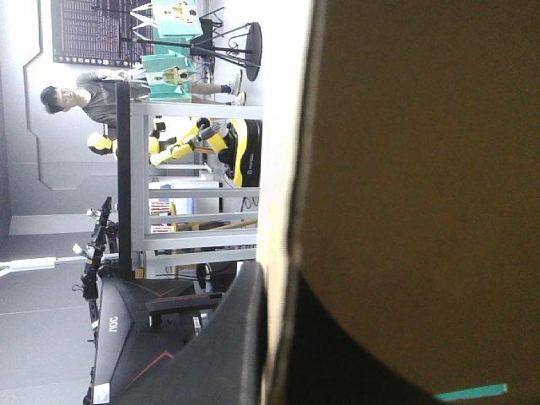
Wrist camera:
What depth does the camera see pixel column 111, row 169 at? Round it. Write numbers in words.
four hundred sixty-six centimetres
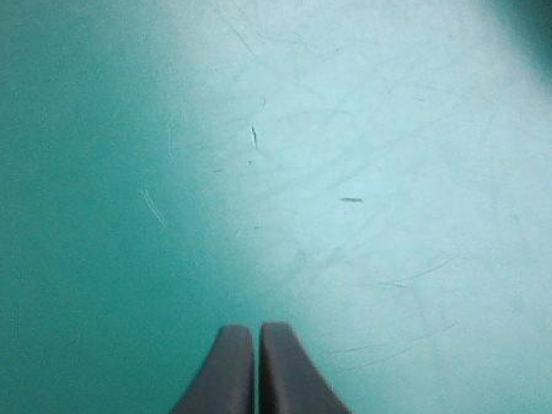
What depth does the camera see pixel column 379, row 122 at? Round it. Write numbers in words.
twenty-seven centimetres
